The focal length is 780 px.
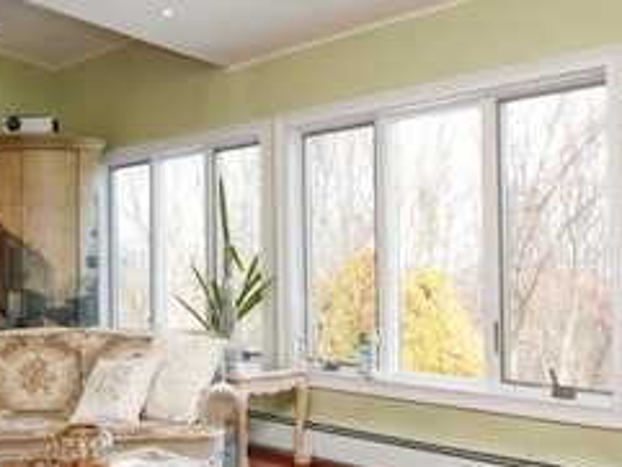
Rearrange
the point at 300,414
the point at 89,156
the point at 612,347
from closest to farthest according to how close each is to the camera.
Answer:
1. the point at 612,347
2. the point at 300,414
3. the point at 89,156

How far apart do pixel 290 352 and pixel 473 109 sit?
1953mm

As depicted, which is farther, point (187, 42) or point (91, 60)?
point (91, 60)

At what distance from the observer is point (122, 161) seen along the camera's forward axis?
659cm

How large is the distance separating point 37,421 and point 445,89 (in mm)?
2988

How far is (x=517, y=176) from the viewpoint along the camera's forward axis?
4.76 meters

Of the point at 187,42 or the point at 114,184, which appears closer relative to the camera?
the point at 187,42

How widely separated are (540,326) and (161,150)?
3.17 metres

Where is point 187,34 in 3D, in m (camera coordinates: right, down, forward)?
(-0.84, -1.32, 5.15)

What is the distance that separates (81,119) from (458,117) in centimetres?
348

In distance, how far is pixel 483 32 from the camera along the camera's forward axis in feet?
15.5

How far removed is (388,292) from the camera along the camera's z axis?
519cm

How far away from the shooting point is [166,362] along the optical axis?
4.30 metres

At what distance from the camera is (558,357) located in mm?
4566

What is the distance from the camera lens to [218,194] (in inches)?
235

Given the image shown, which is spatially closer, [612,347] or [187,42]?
[612,347]

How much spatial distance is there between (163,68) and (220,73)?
596 millimetres

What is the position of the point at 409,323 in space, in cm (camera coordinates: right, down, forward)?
(57, 57, 515)

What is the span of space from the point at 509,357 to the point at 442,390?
16.2 inches

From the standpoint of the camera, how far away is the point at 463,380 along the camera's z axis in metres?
4.86

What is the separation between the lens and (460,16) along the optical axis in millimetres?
4792

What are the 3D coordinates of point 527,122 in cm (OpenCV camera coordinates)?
(113, -60, 472)

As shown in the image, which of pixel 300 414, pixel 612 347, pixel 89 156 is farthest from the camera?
pixel 89 156
